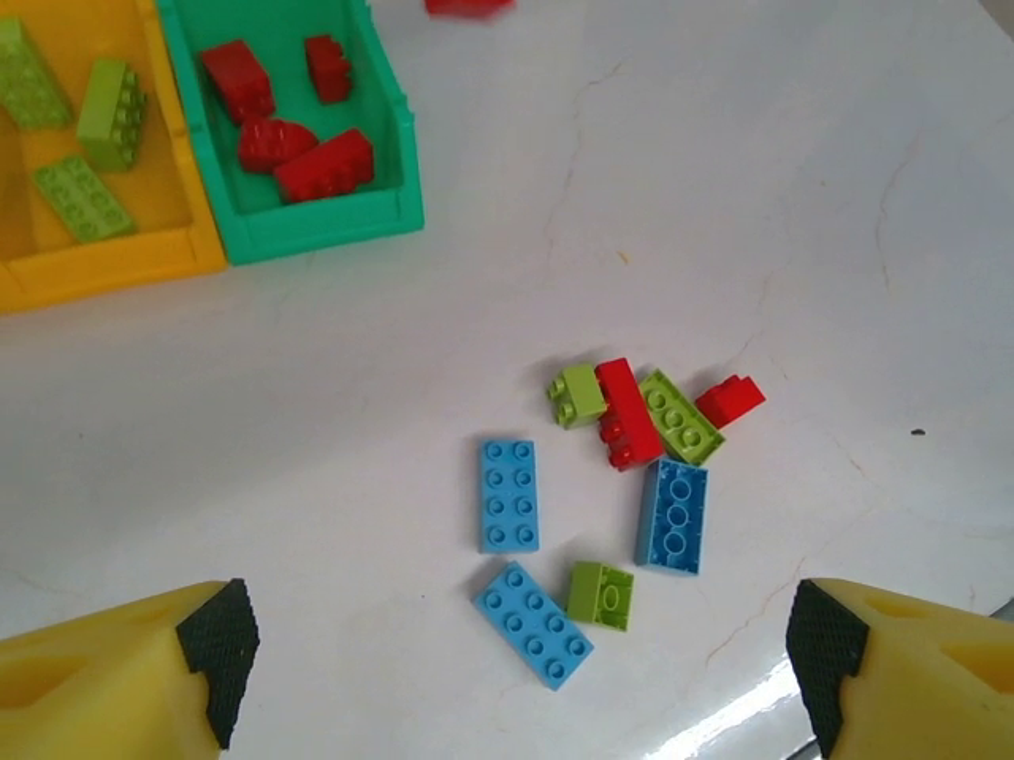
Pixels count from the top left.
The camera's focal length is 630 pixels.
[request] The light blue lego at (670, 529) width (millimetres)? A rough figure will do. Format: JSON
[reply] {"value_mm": 36}
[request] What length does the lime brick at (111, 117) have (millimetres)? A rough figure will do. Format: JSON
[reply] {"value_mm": 70}
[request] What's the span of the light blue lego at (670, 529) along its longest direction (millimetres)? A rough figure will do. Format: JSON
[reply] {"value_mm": 63}
